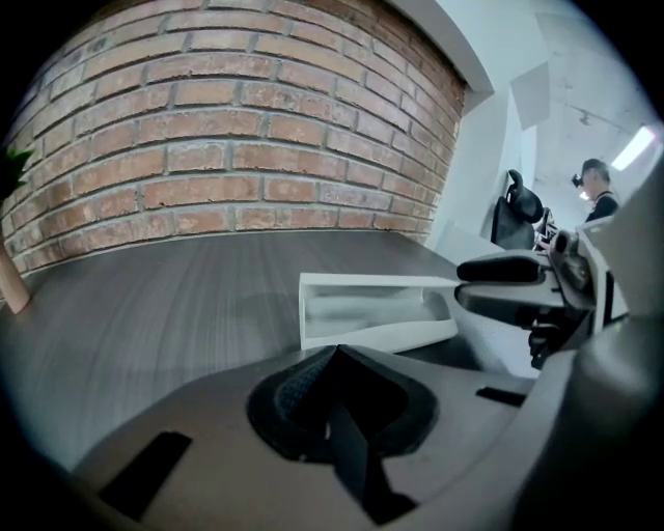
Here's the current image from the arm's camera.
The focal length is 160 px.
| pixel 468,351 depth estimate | 12.7 cm |
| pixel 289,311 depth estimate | 14.6 cm |
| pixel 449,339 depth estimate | 13.9 cm |
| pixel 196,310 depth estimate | 12.0 cm |
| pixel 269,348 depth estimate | 10.9 cm |
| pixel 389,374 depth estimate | 6.2 cm |
